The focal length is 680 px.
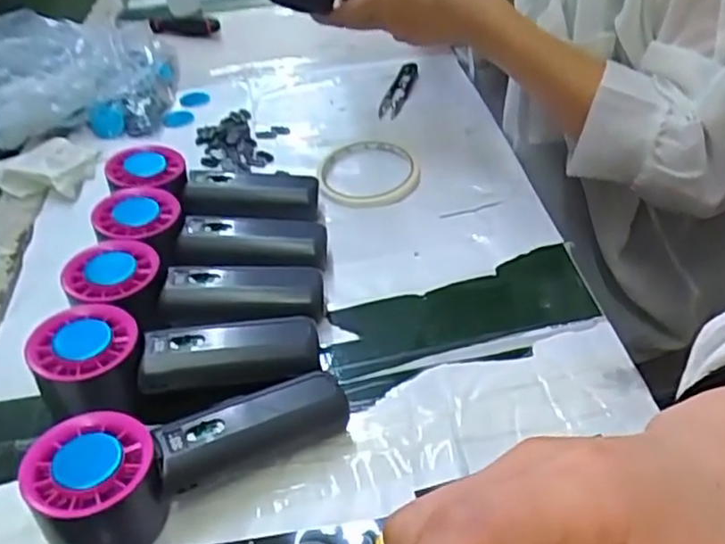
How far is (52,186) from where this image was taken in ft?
1.91

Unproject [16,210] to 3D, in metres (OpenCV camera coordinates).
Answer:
(-0.293, -0.053, 0.597)

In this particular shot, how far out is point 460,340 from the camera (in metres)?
0.43

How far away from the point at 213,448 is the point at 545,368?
0.20 metres

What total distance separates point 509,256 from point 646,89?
150mm

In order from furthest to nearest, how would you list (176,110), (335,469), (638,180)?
(176,110) > (638,180) > (335,469)

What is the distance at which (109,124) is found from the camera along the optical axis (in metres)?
0.65

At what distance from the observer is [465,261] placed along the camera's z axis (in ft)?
1.62

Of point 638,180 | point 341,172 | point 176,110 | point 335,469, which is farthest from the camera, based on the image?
point 176,110

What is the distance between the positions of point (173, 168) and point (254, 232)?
0.09 m

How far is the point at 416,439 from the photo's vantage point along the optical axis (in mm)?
381

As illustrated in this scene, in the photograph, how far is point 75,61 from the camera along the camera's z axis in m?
0.65

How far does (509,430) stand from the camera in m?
0.38

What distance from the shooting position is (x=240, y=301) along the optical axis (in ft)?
1.45

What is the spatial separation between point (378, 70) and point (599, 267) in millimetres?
306

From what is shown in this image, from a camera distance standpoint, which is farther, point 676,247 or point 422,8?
point 676,247

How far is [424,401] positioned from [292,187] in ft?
0.69

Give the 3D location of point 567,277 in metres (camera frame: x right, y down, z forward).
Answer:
(0.147, 0.004, 0.484)

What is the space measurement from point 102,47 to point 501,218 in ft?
1.35

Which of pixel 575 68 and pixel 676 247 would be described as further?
pixel 676 247

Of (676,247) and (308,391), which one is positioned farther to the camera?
(676,247)

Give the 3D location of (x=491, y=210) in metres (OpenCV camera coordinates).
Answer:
(0.102, -0.048, 0.534)

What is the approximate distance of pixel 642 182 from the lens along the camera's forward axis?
1.605 ft
